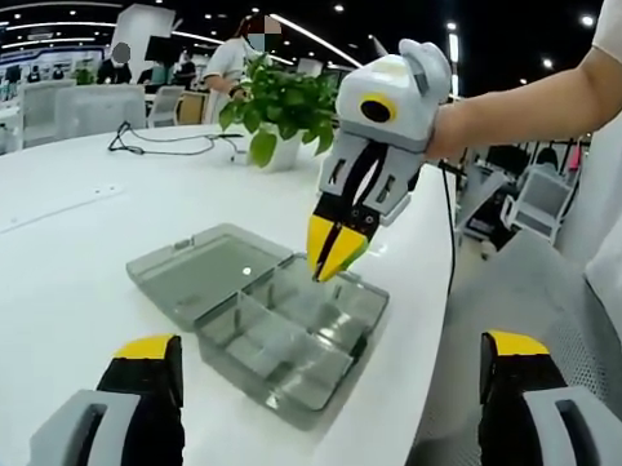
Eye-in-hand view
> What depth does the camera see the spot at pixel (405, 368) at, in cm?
24.1
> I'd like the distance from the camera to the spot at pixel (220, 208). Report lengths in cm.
46.7
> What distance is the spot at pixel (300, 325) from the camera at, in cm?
27.2
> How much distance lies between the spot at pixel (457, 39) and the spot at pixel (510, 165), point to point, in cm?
244.9
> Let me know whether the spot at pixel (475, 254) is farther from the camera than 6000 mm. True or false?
false
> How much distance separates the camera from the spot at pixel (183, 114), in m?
4.016
